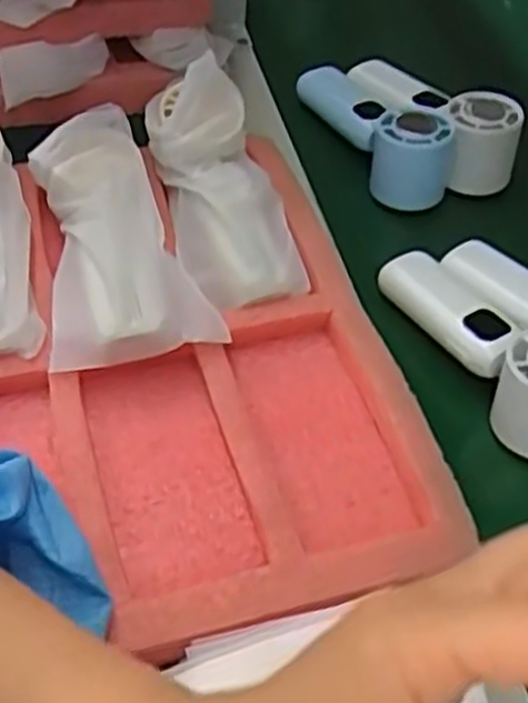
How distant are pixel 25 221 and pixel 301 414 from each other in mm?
193

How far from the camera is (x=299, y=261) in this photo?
0.508 metres

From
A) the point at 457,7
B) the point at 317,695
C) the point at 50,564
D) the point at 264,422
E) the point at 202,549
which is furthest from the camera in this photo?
the point at 457,7

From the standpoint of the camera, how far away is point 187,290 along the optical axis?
0.463m

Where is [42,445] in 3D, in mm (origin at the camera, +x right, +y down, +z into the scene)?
(-118, 50, 450)

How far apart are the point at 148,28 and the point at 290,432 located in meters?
0.329

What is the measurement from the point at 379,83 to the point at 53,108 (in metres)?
0.253

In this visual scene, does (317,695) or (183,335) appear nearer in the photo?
(317,695)

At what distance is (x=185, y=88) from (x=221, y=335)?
16.5 cm

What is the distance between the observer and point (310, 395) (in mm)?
491

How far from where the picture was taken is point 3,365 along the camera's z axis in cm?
45.6

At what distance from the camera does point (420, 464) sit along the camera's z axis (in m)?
0.470

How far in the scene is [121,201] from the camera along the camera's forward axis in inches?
19.15

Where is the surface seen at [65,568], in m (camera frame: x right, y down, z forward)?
(-0.085, 0.092, 0.363)

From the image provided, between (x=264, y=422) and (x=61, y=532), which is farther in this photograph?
(x=264, y=422)

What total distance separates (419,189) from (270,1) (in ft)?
1.094

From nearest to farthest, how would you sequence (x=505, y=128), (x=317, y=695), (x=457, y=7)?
1. (x=317, y=695)
2. (x=505, y=128)
3. (x=457, y=7)

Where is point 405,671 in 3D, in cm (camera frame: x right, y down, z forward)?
(3.3, 7.5, 20.7)

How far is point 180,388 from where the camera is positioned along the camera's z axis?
479mm

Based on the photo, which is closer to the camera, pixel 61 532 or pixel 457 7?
pixel 61 532

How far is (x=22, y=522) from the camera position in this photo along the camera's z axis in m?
0.361

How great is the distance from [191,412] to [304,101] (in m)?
0.307

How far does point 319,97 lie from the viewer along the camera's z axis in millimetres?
638
